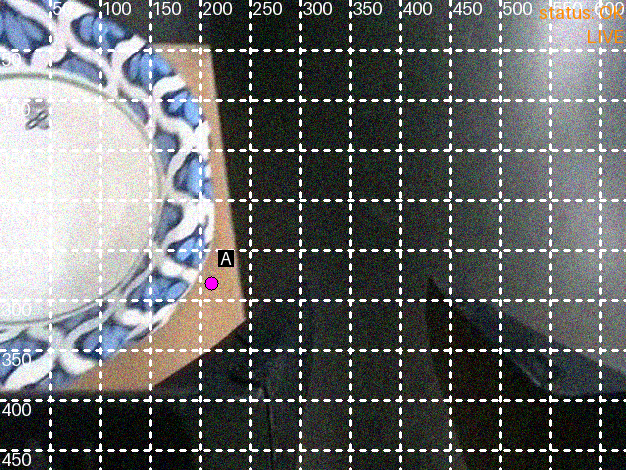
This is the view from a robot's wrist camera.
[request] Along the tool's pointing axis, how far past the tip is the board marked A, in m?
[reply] 0.146
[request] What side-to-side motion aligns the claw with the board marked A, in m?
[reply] 0.092 left
